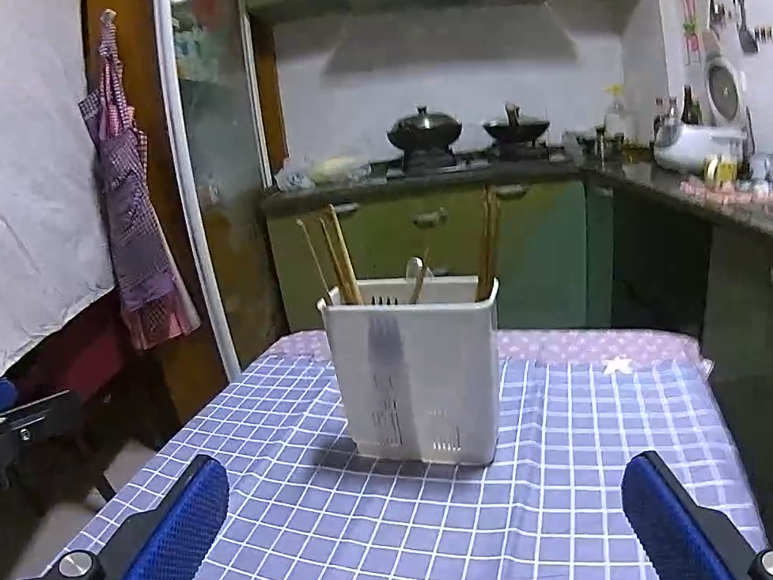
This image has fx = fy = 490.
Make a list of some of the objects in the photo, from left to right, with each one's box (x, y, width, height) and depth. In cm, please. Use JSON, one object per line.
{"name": "checkered apron", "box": [80, 10, 114, 340], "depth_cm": 127.6}
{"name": "wooden chopsticks", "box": [318, 204, 46, 101], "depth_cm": 43.7}
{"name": "gas stove", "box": [379, 142, 189, 38], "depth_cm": 195.5}
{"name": "black wok with lid", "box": [387, 105, 75, 50], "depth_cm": 187.5}
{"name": "black wok with lid", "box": [483, 103, 67, 43], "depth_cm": 187.3}
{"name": "white rice cooker", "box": [654, 31, 93, 141], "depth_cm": 136.1}

